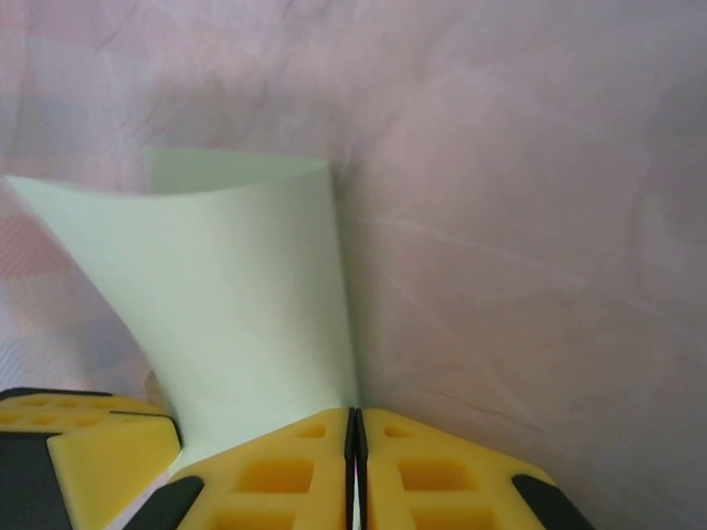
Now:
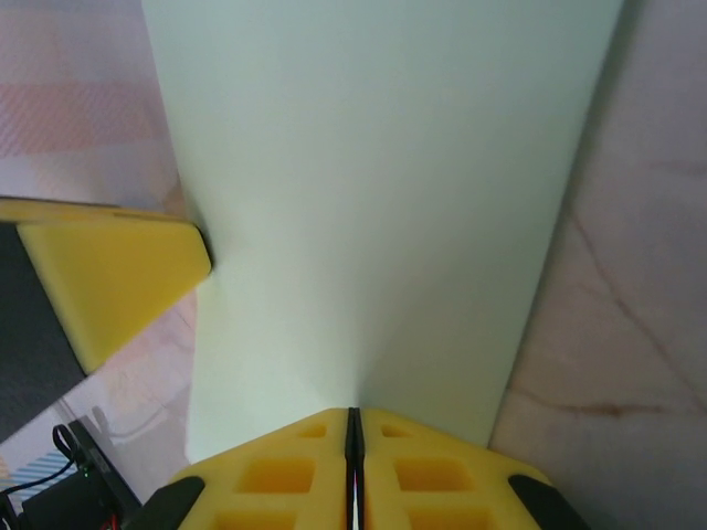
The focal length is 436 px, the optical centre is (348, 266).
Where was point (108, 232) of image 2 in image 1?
[112, 438]
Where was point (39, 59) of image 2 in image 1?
[54, 261]
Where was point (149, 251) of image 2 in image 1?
[139, 445]
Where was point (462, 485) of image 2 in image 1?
on the gripper
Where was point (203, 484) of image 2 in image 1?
on the gripper
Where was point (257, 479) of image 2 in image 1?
on the gripper
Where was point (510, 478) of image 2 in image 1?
on the gripper
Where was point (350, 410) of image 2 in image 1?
on the gripper
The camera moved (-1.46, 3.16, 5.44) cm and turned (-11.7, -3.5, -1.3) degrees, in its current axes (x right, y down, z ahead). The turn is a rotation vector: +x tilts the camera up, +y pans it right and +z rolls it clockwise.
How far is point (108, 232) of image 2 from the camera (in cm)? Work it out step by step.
Same point in image 1: (112, 438)
Lens distortion: small
With the camera's turn undone = (112, 438) rotated by (11.7, 3.5, 1.3) degrees = (154, 334)
Shift in y = 334 - 232 = 102 px
Pixels from centre = 334 - 266 = 68 px
Depth = (focal length * move down - pixels from centre * move ahead) / shift = (436 * 3.16 - 68 * 5.44) / 102 = (1377.76 - 369.92) / 102 = 1007.84 / 102 = 9.9 cm
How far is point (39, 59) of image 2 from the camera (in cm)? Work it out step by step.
Same point in image 1: (54, 261)
Lens distortion: small
With the camera's turn undone = (54, 261) rotated by (11.7, 3.5, 1.3) degrees = (86, 166)
Shift in y = 166 - 59 = 107 px
Pixels from centre = 166 - 266 = -100 px
Depth = (focal length * move down - pixels from centre * move ahead) / shift = (436 * 3.16 - (-100) * 5.44) / 107 = (1377.76 - (-544)) / 107 = 1921.76 / 107 = 18.0 cm
